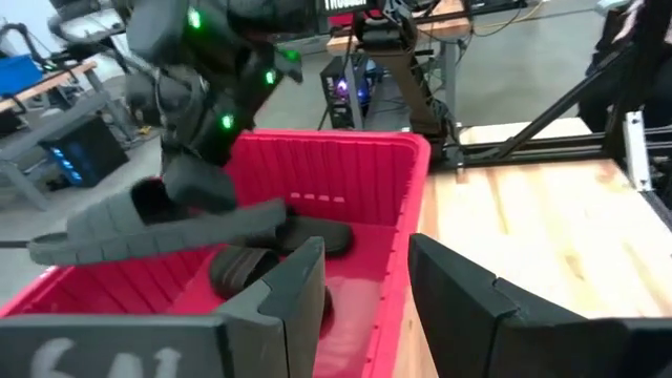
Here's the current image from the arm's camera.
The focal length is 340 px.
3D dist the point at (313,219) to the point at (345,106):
84 in.
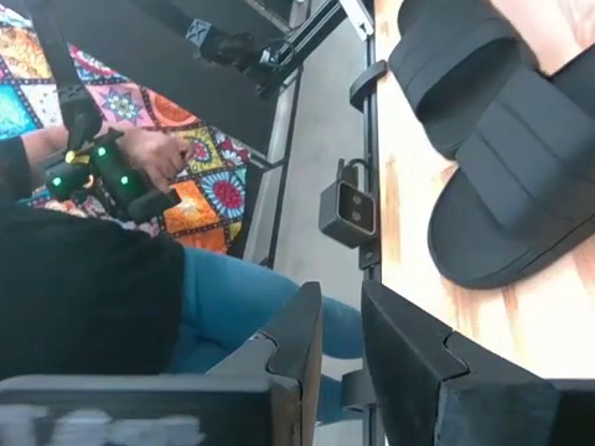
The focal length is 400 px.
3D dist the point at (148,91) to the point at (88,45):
14 in.
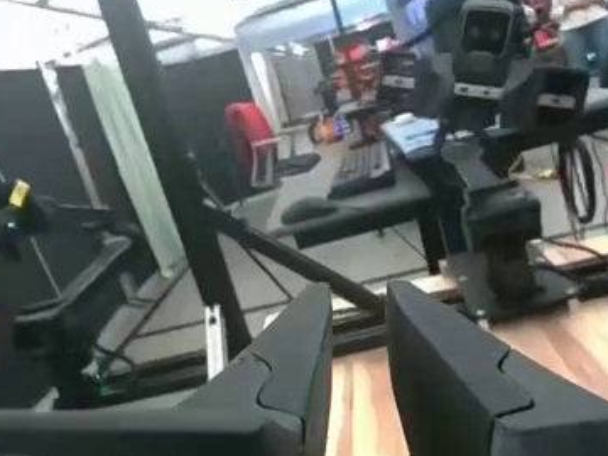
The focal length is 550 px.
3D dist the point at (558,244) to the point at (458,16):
16 in.
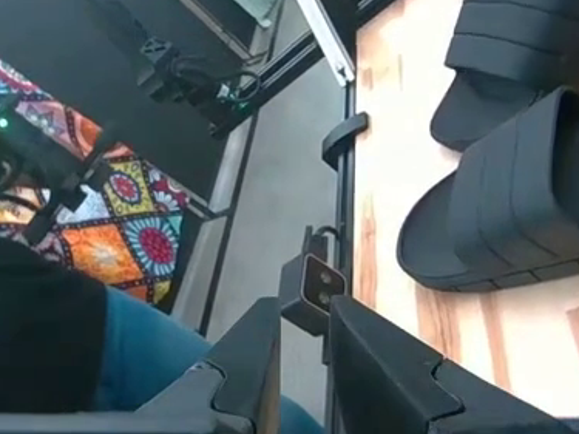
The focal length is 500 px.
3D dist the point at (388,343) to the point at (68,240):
84 in.
